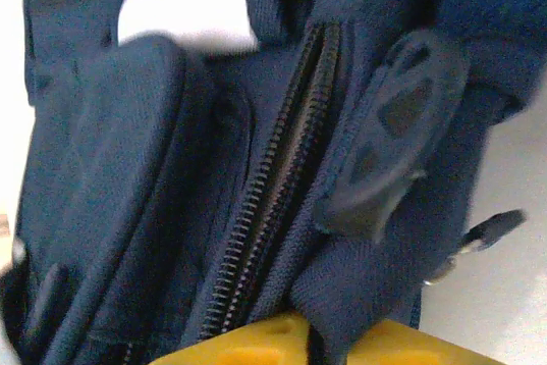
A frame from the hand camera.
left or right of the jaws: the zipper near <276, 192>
Left.

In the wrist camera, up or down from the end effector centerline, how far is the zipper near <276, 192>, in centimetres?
Up by 3.1 centimeters.

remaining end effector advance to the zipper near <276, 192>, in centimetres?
0.8 centimeters.

